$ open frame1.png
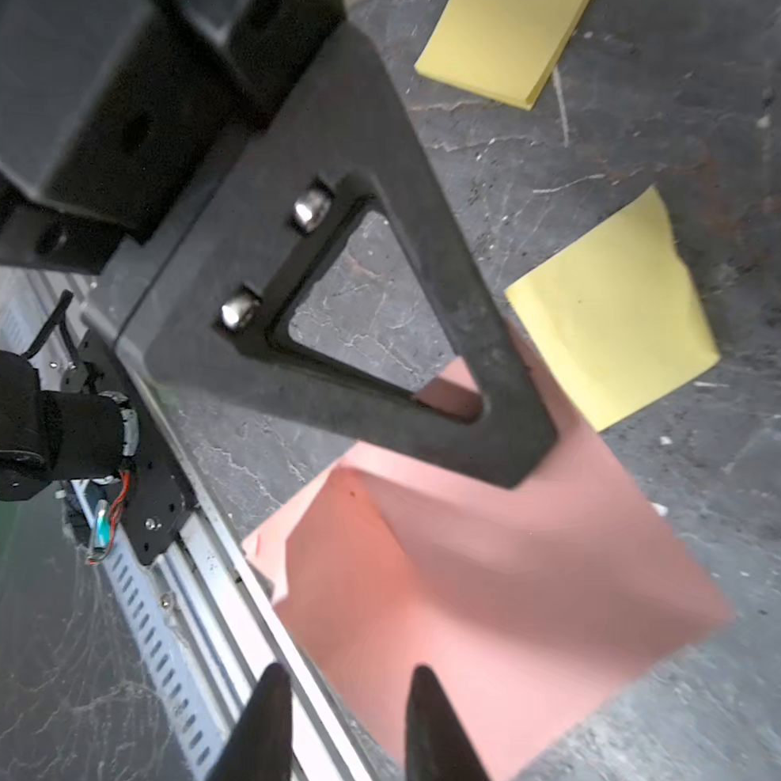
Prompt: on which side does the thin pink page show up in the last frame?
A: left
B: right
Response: B

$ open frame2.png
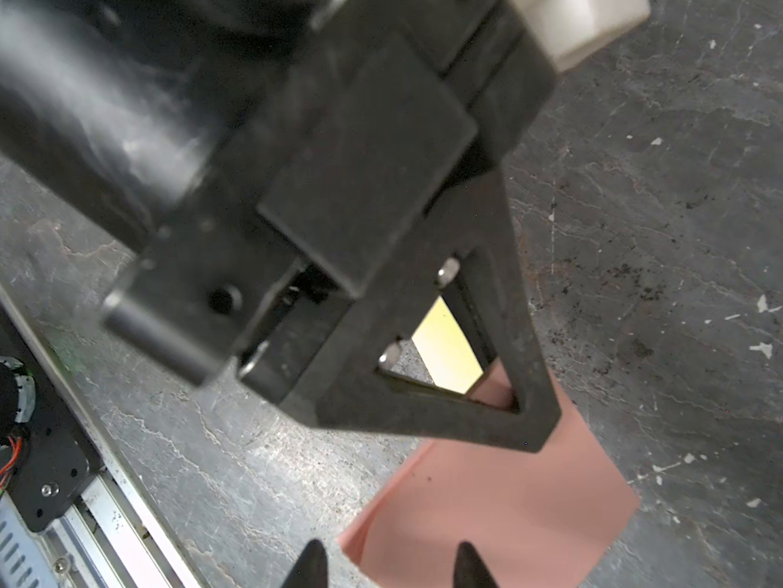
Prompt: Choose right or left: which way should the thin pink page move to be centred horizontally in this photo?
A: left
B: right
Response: A

